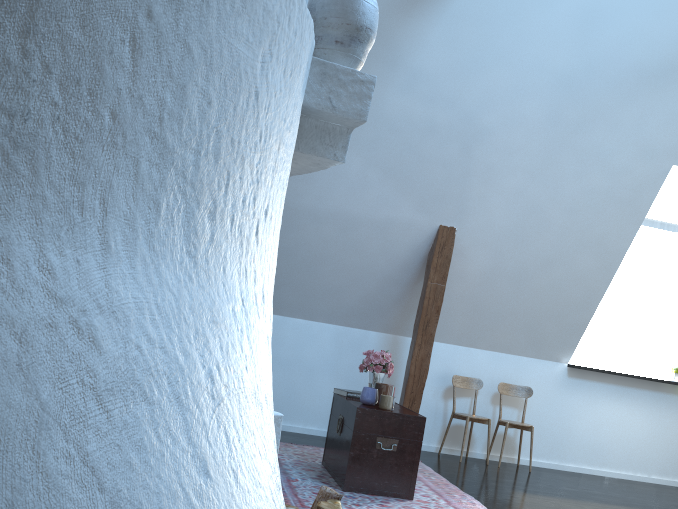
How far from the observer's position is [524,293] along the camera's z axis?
7441 millimetres

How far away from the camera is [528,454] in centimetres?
783

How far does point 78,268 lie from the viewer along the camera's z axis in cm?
123

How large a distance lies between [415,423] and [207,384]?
3952mm

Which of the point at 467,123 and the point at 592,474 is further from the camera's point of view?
the point at 592,474

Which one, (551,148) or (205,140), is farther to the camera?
(551,148)

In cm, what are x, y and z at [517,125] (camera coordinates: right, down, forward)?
(132, -95, 649)

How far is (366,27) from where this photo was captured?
2378 millimetres

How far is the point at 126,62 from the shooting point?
1.33m

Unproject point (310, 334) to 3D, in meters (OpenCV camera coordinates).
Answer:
(-0.24, 0.68, 7.60)

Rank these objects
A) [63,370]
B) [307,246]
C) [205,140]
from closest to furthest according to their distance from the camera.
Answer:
[63,370], [205,140], [307,246]

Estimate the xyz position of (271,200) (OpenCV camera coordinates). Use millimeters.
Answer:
(-140, -113, 1869)

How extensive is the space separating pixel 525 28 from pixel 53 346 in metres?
5.44

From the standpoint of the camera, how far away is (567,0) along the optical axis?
5.92 m

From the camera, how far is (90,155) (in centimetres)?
128

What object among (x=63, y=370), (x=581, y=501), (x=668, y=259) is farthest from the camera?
(x=668, y=259)

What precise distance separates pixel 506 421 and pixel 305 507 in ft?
11.1

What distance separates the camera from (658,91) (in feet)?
20.7

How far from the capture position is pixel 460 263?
725cm

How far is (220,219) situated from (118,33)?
0.39 metres

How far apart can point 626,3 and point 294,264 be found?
126 inches

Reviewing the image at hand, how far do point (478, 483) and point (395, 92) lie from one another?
285 cm
